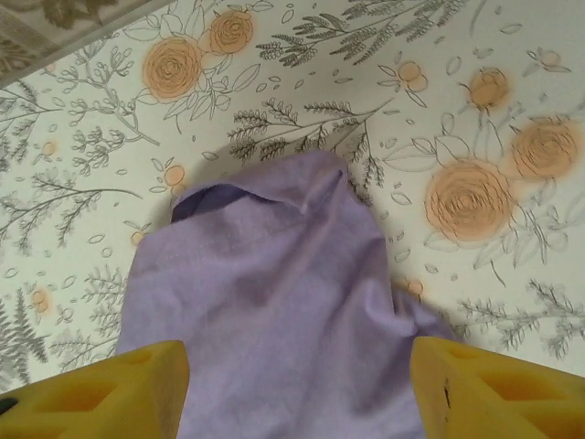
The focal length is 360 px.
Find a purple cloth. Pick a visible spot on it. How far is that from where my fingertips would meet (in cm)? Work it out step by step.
Where the fingertips would meet: pixel (299, 355), depth ≈ 9.3 cm
Purple cloth: pixel (265, 274), depth ≈ 18.2 cm
Forward = object depth − fingertip depth = 18.2 − 9.3 = 8.9 cm
Right of the fingertips ≈ -1.6 cm
Down from the fingertips ≈ -0.7 cm
Total distance = √(forward² + right² + down²) = √(8.9² + (-1.6)² + (-0.7)²) = 9.1 cm
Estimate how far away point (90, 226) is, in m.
0.216
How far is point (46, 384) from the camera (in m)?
0.069
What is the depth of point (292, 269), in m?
0.176
